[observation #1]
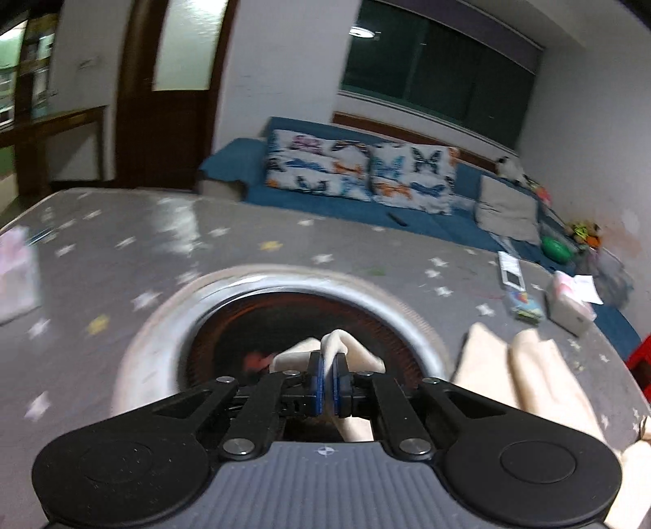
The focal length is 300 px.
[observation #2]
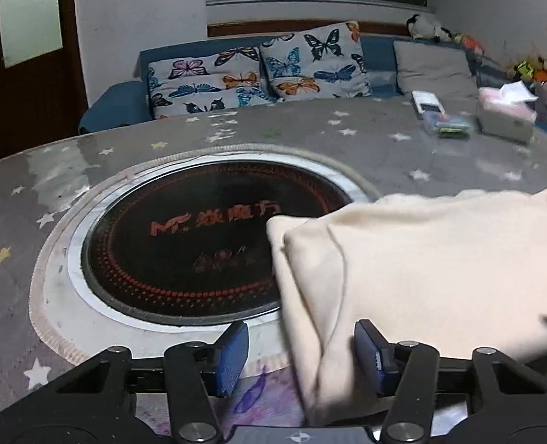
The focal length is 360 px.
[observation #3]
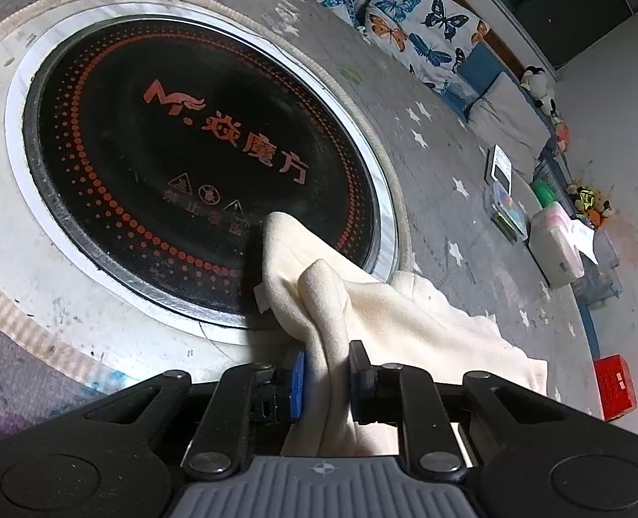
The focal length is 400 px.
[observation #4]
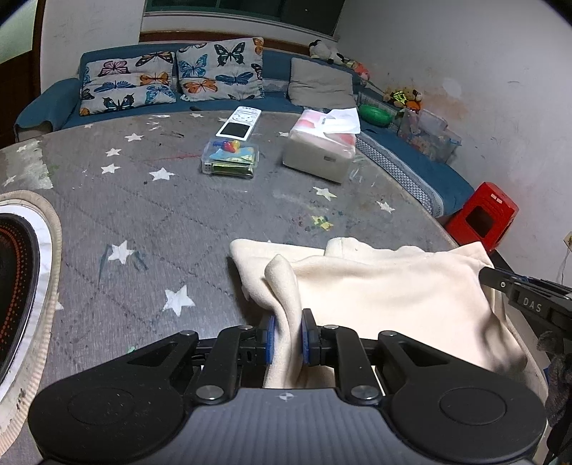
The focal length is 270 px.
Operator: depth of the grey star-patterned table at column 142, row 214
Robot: Around 0.22 m
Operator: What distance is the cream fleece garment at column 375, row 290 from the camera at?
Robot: Around 0.21 m
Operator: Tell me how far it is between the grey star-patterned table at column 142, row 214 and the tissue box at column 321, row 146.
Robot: Around 0.22 m
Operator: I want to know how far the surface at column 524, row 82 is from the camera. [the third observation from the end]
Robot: Around 1.77 m
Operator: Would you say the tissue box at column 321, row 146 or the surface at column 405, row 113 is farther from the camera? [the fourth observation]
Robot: The surface at column 405, row 113
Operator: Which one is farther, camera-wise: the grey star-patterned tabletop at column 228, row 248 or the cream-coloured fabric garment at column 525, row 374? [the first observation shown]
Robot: The grey star-patterned tabletop
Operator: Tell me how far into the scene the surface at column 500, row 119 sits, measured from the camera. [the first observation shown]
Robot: Around 2.39 m
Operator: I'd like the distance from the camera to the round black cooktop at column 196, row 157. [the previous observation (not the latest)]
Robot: Around 0.20 m
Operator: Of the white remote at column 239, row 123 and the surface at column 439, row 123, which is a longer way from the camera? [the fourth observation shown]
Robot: The surface at column 439, row 123
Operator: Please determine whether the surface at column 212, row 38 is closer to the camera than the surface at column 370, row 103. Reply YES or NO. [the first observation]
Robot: YES
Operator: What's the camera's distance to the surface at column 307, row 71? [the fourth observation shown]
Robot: Around 1.73 m
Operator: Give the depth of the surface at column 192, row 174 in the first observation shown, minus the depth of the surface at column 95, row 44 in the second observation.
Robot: 0.30 m
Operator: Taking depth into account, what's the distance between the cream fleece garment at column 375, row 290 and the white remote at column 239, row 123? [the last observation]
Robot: Around 0.33 m
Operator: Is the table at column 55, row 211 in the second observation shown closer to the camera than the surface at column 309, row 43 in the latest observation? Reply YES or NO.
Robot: YES
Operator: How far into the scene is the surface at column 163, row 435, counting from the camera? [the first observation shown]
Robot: Around 0.06 m
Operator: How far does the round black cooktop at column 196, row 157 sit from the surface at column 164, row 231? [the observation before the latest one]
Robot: Around 0.05 m
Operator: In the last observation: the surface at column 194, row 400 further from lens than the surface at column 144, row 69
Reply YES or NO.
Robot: NO
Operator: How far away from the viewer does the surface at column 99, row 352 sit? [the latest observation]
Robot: Around 0.13 m
